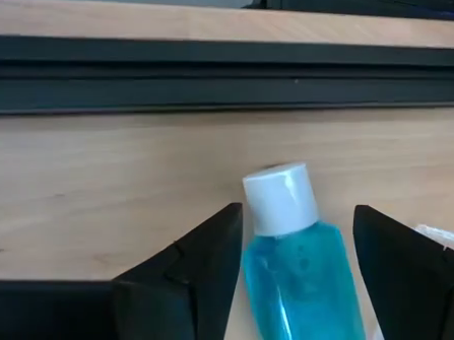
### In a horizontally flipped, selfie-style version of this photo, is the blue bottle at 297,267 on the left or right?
left

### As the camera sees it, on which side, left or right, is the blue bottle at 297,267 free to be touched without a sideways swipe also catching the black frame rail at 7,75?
right

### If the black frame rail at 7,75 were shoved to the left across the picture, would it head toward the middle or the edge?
the edge

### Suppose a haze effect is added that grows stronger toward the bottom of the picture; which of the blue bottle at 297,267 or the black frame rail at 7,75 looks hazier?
the blue bottle

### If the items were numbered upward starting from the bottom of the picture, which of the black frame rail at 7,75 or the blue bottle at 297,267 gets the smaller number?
the blue bottle

